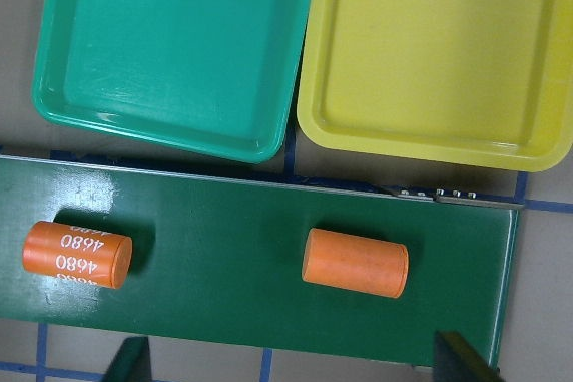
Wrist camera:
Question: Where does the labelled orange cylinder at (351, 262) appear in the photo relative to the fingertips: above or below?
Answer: Above

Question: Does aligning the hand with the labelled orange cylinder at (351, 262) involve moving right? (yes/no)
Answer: Yes

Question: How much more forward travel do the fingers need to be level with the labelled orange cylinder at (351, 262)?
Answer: 233 mm

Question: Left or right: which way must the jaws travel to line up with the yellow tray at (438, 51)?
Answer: Right

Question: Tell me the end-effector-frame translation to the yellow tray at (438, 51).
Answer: Right by 168 mm, up by 147 mm, forward by 318 mm

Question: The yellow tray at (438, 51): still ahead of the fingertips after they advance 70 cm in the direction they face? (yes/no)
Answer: No

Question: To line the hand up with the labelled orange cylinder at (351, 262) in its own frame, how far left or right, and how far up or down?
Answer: Right by 69 mm, down by 41 mm

